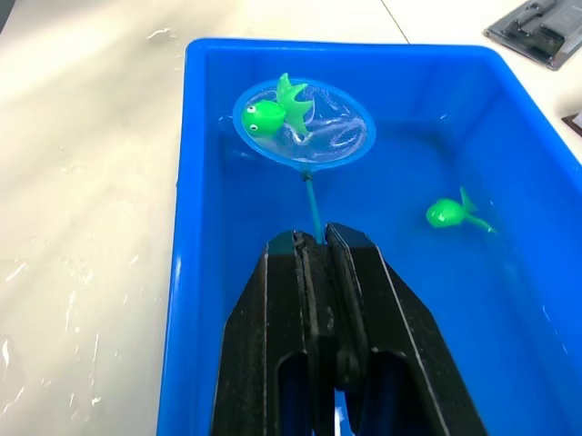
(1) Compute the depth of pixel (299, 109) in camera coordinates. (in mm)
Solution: About 184 mm
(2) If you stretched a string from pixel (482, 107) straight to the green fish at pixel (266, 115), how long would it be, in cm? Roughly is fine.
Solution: About 15 cm
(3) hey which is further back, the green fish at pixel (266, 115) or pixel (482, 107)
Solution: Pixel (482, 107)
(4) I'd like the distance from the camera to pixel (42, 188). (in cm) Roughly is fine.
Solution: About 23 cm
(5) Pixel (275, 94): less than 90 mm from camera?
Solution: No
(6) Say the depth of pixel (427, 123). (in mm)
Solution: About 266 mm
